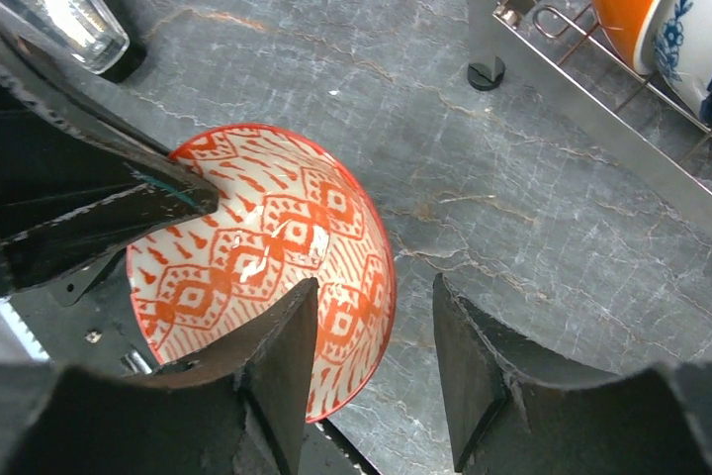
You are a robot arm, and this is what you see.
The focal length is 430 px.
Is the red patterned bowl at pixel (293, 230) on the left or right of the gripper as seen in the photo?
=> left
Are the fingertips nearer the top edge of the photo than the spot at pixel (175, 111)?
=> no
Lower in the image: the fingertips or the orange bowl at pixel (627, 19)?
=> the fingertips
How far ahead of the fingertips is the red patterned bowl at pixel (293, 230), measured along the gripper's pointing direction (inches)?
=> 2.0
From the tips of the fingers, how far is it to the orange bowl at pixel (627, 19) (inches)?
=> 5.8
